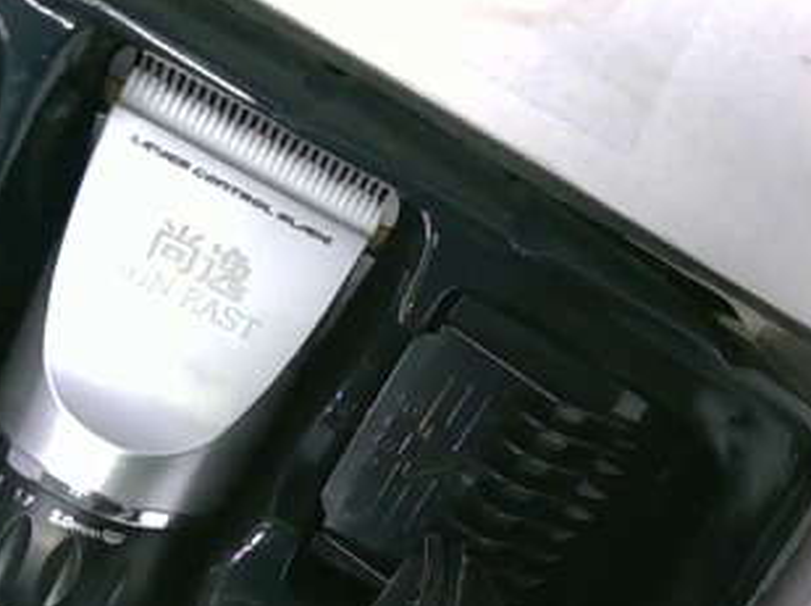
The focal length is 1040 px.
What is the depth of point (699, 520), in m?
0.15
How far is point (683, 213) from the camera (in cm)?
12.5
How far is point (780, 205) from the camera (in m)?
0.12
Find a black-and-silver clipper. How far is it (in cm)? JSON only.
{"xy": [219, 232], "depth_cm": 14.2}
